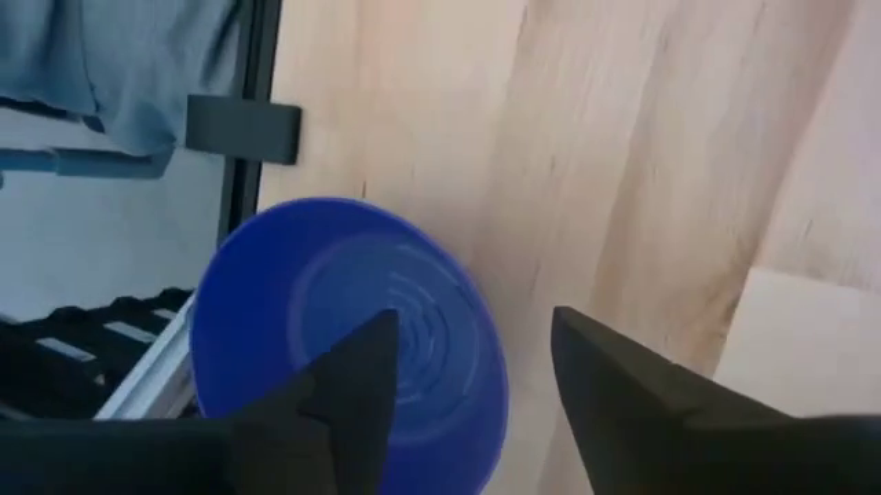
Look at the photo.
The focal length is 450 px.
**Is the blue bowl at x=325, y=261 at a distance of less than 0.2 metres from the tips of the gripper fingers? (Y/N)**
Y

